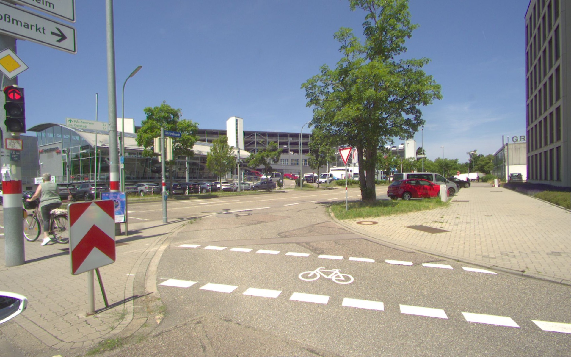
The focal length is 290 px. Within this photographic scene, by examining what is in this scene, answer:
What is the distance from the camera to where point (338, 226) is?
10.2m

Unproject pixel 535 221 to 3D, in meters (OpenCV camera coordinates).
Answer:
(8.18, 1.17, 9.58)

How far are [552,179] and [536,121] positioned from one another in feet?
31.7

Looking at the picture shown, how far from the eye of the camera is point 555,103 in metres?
27.7

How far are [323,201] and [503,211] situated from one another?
39.0 feet

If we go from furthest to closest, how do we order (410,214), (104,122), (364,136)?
1. (364,136)
2. (410,214)
3. (104,122)

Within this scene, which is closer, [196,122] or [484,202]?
[484,202]

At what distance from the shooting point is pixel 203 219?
1187 cm

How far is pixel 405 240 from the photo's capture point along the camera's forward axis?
305 inches

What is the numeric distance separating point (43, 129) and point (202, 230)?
59.3m

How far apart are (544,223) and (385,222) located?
15.3ft

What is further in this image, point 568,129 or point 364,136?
point 568,129

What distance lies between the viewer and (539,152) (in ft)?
112

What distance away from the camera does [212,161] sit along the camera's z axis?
3555 cm

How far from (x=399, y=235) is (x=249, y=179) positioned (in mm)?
45728

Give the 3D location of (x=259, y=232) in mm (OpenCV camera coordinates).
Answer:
(-819, 1436, 9035)

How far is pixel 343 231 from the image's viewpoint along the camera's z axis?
9.40 m

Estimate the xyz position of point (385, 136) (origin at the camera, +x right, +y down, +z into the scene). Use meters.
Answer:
(4.56, -2.06, 13.37)

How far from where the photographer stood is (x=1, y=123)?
17.6 feet

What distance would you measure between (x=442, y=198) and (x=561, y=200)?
5.47 m

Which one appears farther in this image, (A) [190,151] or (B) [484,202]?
(A) [190,151]

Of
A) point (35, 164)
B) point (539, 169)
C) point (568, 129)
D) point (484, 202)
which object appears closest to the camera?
point (484, 202)

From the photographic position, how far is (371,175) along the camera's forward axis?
15.4 m
